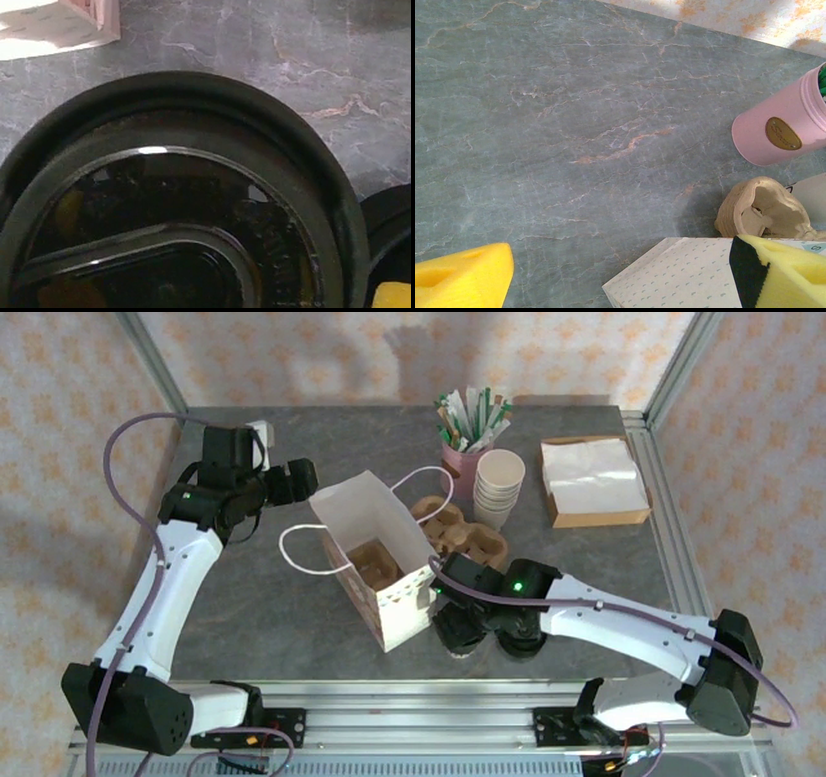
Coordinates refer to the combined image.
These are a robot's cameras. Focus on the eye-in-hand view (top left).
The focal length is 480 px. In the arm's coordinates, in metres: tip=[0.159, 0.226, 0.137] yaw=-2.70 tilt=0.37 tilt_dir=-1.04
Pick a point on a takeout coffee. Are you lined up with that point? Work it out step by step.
Takeout coffee: pixel (166, 254)
Going straight down, the gripper lands at: (180, 296)
Error right in the image ~ -0.002 m
Error up in the image ~ 0.009 m
Image right, in the arm's axes = (cos(yaw), sin(yaw)) = (cos(-2.70), sin(-2.70)) = (-0.904, -0.427)
Image up, in the arm's axes = (-sin(yaw), cos(yaw)) = (0.427, -0.904)
Move = error right * image right + error up * image up = -0.002 * (-0.904, -0.427) + 0.009 * (0.427, -0.904) = (0.006, -0.007) m
Goal = tip + move = (0.159, 0.226) + (0.006, -0.007) = (0.165, 0.219) m
Distance to move = sqrt(0.006**2 + (-0.007)**2) = 0.009 m
Lined up (within 0.02 m)? 0.009 < 0.02, so yes
